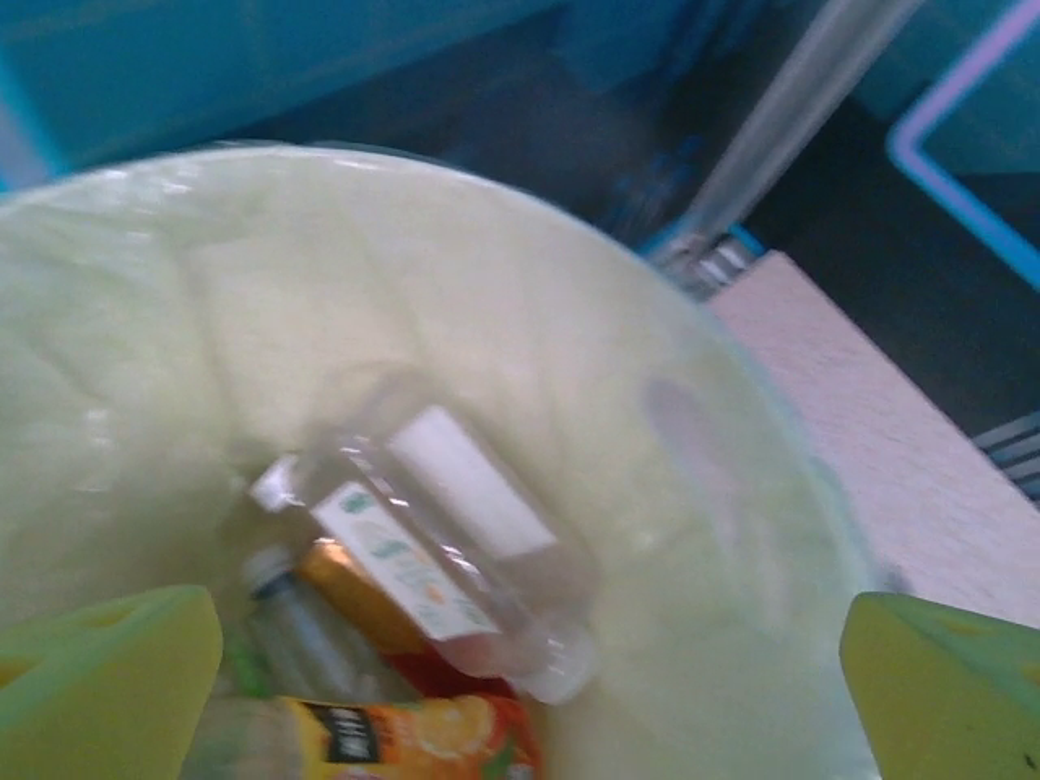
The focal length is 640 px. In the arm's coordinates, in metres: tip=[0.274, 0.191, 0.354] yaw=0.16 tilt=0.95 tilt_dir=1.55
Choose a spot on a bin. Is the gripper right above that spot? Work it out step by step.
Bin: pixel (667, 390)
Where the gripper would land: (402, 675)
Gap right in the picture ≈ 0.067 m
Gap up in the picture ≈ 0.084 m
Picture right, in the arm's axes = (cos(yaw), sin(yaw)) = (cos(0.16), sin(0.16)) = (0.987, 0.159)
Picture up, in the arm's axes = (-sin(yaw), cos(yaw)) = (-0.159, 0.987)
Move = gap right × picture right + gap up × picture up = 0.067 × (0.987, 0.159) + 0.084 × (-0.159, 0.987) = (0.053, 0.094) m
Target = tip + move = (0.274, 0.191) + (0.053, 0.094) = (0.327, 0.285) m
Distance to move = √(0.053² + 0.094²) = 0.108 m
Lined up (within 0.02 m)? 0.108 ≥ 0.02, so no
